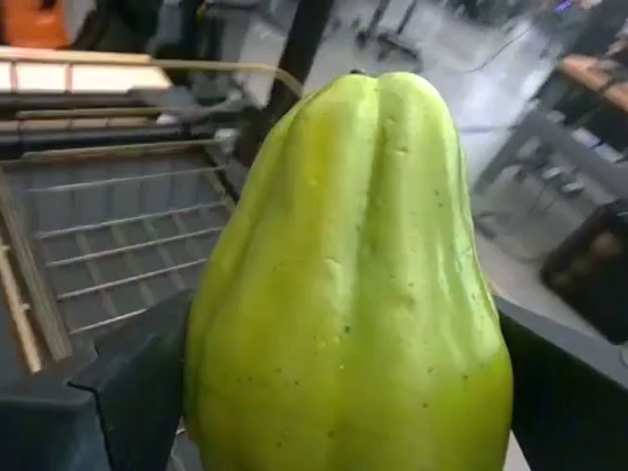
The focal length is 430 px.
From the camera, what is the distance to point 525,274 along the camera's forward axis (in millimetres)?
2226

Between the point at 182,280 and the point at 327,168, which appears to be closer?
the point at 327,168

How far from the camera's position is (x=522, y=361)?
3.49 inches

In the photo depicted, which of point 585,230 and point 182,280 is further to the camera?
point 585,230

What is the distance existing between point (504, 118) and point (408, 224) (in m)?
4.281

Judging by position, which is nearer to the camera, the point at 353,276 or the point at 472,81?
the point at 353,276

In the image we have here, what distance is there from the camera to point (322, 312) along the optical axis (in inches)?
2.77

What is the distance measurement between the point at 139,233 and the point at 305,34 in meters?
1.688

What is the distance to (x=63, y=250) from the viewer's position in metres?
0.300

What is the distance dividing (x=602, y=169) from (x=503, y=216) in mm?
564

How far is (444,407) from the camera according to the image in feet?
0.225

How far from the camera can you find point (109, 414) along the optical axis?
0.065 meters

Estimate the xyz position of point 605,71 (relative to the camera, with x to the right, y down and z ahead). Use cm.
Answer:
(151.9, -85.7, 223.8)

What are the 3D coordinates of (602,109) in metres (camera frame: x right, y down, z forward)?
(1.601, -0.701, 2.381)

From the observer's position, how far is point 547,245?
2.542 metres

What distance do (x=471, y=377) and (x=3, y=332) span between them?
277mm

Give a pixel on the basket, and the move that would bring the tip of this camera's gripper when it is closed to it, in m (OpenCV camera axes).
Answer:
[41, 249], offset (-0.201, -0.009, 0.186)

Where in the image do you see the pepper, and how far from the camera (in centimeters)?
(351,262), 7.3 centimeters

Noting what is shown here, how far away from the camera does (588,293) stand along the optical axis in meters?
2.080
